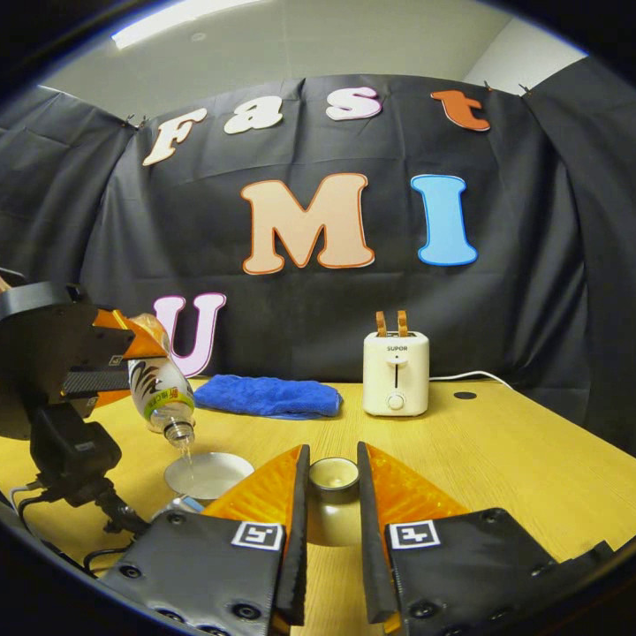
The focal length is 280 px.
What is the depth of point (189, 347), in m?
0.93
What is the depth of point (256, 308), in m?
0.86
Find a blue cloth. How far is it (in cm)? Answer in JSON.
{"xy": [267, 394], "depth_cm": 60.1}
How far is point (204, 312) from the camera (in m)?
0.89
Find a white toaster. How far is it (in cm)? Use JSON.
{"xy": [396, 375], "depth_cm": 50.5}
